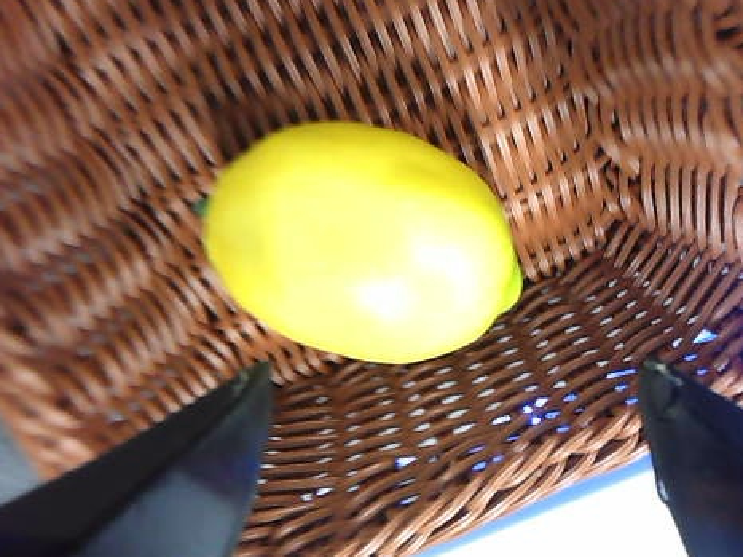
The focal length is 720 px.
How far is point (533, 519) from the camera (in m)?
0.26
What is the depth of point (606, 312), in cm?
21.3
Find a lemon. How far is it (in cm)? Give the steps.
Pixel: (359, 241)
Endpoints: (207, 198), (522, 286)
Size in pixels = √((522 - 207)² + (286 - 198)²) = 327 px
True size ≈ 8.2 cm
Depth = focal length · true size / size in pixels = 720 · 8.2 / 327 = 18.1 cm
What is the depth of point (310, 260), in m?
0.17
